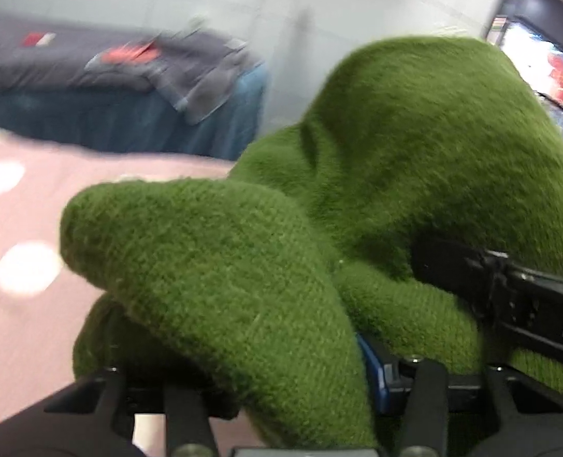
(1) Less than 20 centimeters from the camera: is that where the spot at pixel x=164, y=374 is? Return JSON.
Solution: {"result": true}
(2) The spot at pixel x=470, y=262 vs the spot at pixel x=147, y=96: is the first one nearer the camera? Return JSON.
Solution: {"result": true}
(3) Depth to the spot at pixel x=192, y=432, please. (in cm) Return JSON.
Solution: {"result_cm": 6.7}
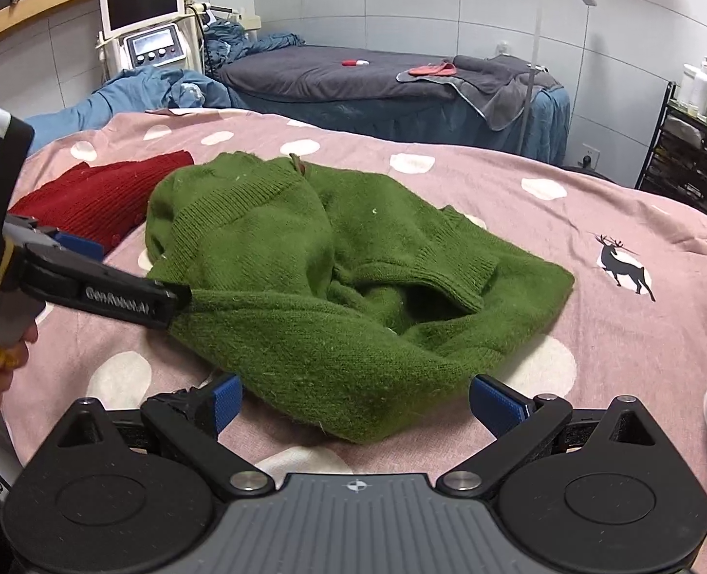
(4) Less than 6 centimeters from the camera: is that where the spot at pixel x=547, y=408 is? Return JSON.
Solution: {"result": false}
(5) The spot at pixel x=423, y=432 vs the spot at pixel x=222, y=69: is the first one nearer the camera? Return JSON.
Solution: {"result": true}
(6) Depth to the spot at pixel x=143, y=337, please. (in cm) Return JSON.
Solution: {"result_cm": 28.0}
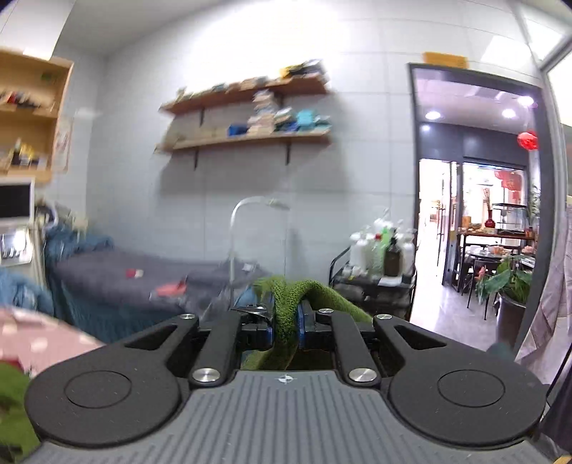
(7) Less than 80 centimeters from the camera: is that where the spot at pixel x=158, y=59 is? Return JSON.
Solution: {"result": false}
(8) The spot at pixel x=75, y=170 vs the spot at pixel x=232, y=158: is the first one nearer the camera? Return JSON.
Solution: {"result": false}
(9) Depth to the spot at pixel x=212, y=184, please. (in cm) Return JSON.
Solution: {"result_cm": 166.5}
